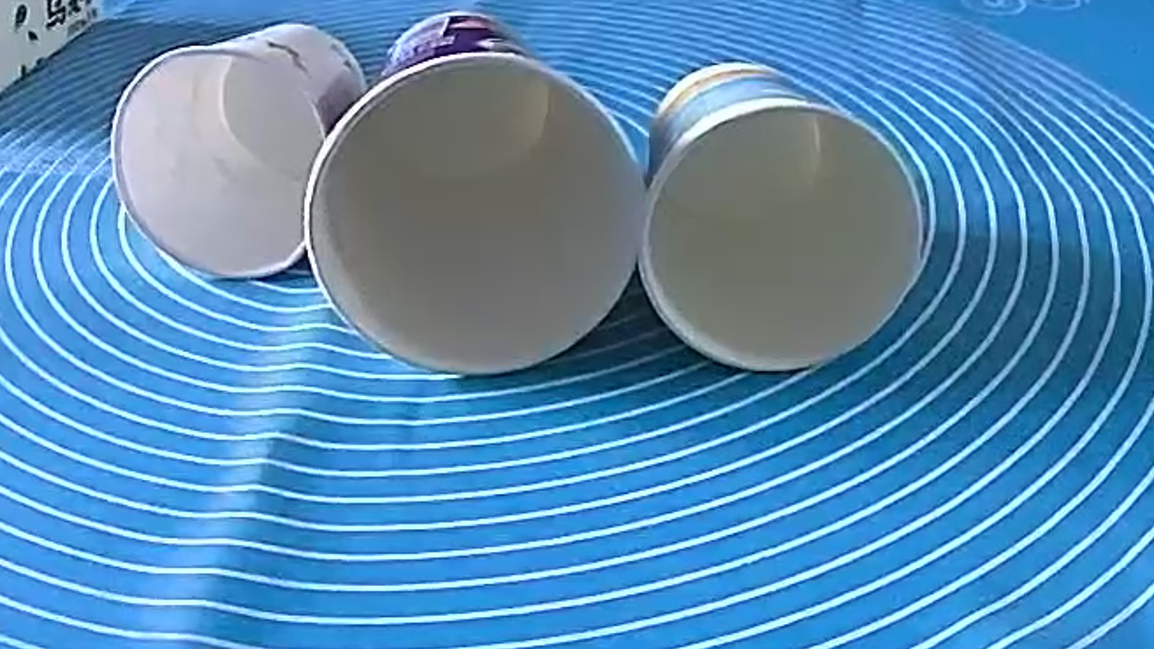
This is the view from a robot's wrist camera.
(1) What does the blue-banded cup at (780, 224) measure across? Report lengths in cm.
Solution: 7.1 cm
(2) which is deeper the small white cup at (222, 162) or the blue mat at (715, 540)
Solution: The small white cup
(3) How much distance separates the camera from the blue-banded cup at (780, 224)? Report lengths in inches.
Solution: 12.2 in
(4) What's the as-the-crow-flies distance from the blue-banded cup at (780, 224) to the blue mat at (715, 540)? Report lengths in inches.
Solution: 3.2 in
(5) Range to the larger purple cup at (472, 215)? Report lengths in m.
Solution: 0.302 m
